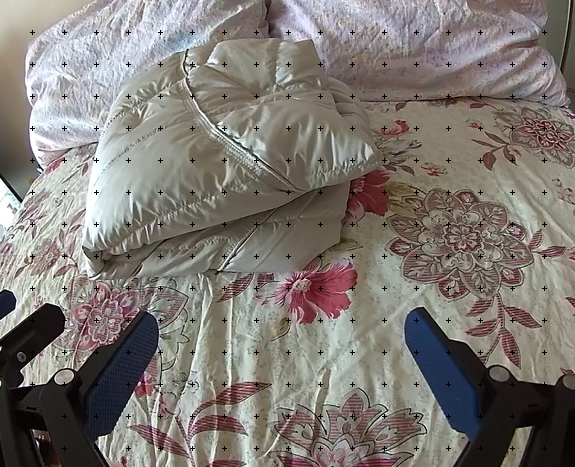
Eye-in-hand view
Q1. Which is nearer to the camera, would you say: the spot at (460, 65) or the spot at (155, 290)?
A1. spot at (155, 290)

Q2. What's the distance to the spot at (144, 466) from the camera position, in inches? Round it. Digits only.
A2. 7

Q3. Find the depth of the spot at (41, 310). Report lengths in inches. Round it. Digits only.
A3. 4

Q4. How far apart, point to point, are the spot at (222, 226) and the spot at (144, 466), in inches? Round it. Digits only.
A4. 9

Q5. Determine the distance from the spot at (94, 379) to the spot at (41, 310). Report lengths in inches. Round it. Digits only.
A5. 3

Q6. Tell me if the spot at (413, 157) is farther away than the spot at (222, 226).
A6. Yes.

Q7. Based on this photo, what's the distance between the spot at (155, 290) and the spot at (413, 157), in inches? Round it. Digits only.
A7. 13

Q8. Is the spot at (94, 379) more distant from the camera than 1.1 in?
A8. Yes.

